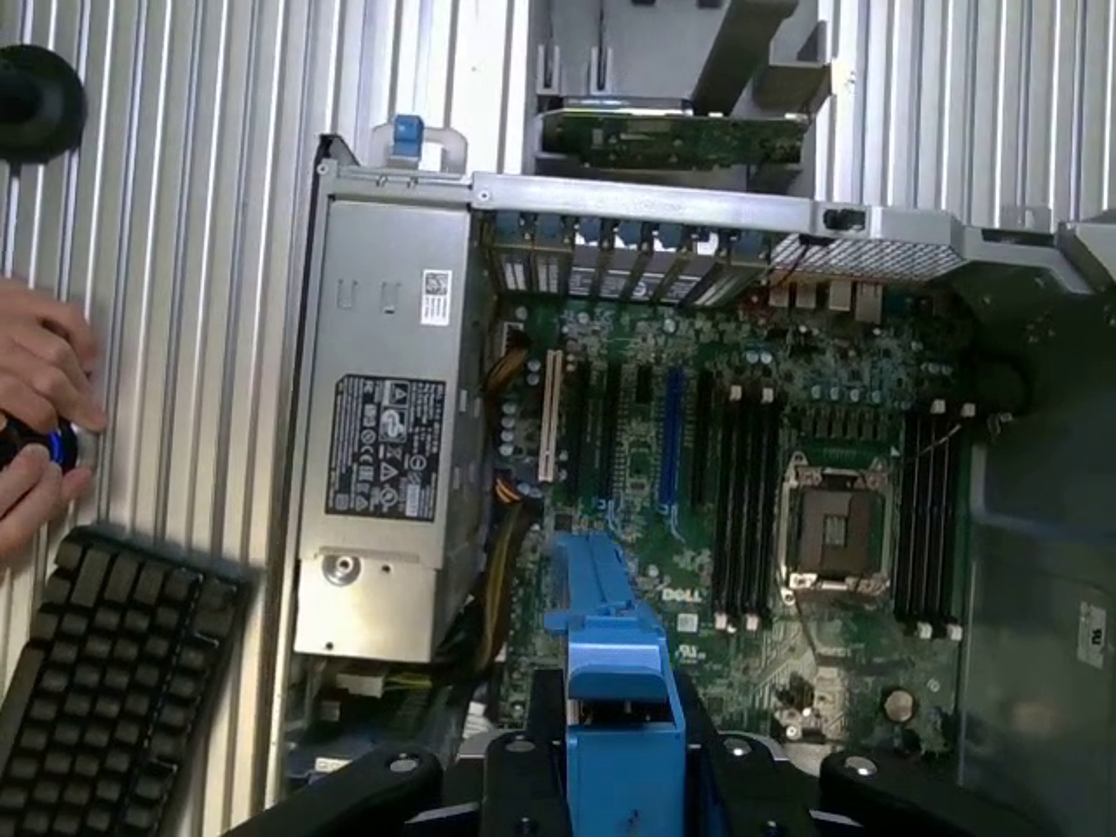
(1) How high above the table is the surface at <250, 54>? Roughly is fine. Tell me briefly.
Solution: Relative to the table, the height of the surface at <250, 54> is 0.00 m.
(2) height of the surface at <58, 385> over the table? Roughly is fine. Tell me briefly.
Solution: Relative to the table, the height of the surface at <58, 385> is 0.04 m.
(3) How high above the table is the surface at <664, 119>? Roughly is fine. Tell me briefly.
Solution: Measured up from the table, the surface at <664, 119> is at 0.08 m.
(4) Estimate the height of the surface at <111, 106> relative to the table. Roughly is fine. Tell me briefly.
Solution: Relative to the table, the height of the surface at <111, 106> is 0.00 m.
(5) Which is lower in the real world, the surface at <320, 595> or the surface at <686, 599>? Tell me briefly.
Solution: Of the surface at <320, 595> and the surface at <686, 599>, the surface at <686, 599> is lower.
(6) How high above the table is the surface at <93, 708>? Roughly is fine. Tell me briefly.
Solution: Relative to the table, the height of the surface at <93, 708> is 0.03 m.
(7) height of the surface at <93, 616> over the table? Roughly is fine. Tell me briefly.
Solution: Measured up from the table, the surface at <93, 616> is at 0.03 m.
